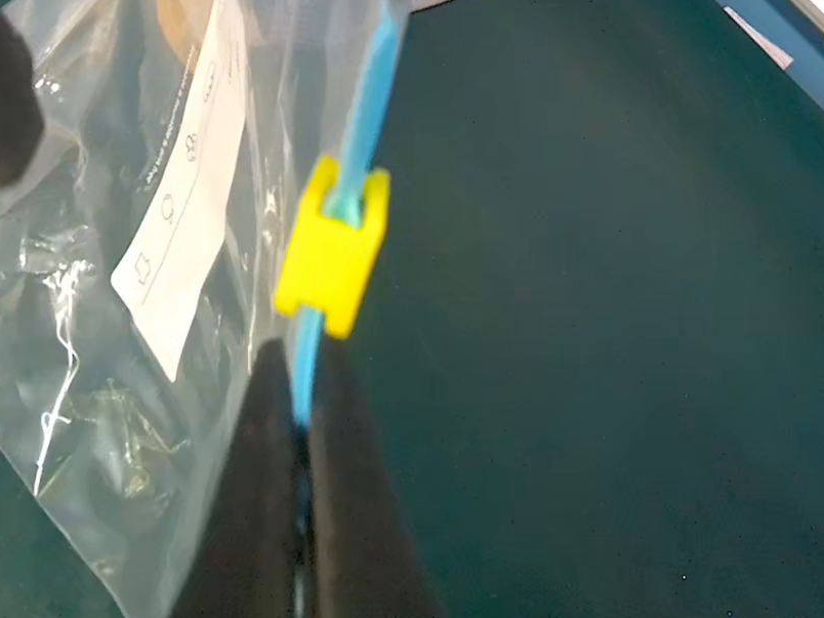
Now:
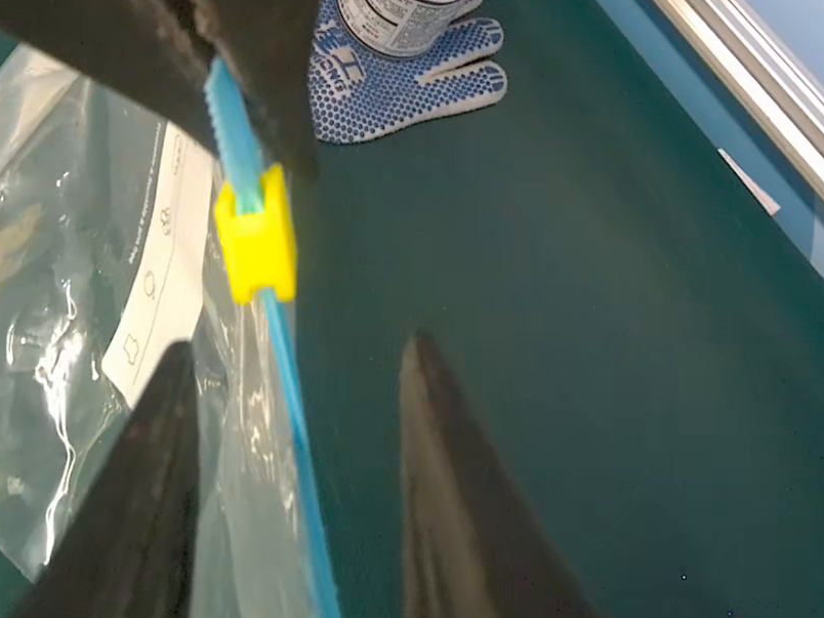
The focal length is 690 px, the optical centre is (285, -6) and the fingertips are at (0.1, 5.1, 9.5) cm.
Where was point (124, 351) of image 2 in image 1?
[135, 269]
